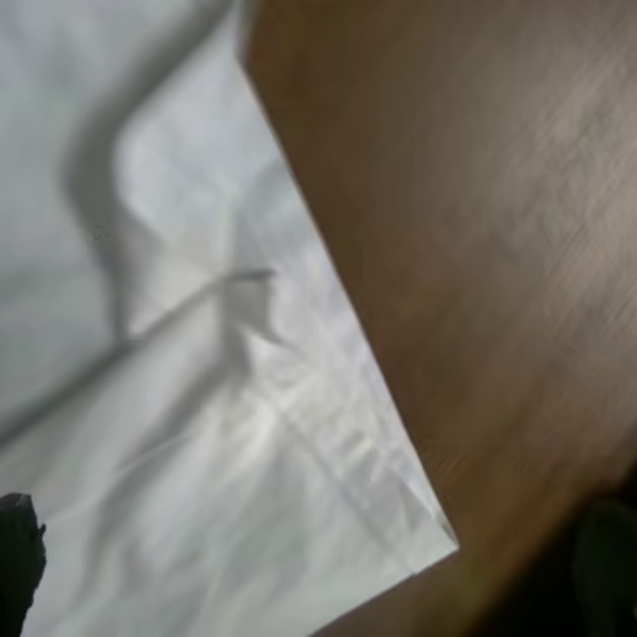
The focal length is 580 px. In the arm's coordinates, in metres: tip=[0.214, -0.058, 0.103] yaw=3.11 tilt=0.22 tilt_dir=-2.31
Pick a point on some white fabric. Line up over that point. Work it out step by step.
White fabric: at (52, 321)
Where the gripper would land: (265, 333)
Offset right in the picture: about -0.070 m
Offset up in the picture: about 0.007 m
Picture right, in the arm's axes = (cos(yaw), sin(yaw)) = (cos(3.11), sin(3.11)) = (-1.000, 0.032)
Picture up, in the arm's axes = (-sin(yaw), cos(yaw)) = (-0.032, -1.000)
Move = offset right * picture right + offset up * picture up = -0.070 * (-1.000, 0.032) + 0.007 * (-0.032, -1.000) = (0.070, -0.009) m
New position = tip + move = (0.214, -0.058) + (0.070, -0.009) = (0.284, -0.067) m
Distance to move = sqrt(0.070^2 + (-0.009)^2) = 0.071 m
Already lined up (within 0.02 m)? 0.071 >= 0.02, so no
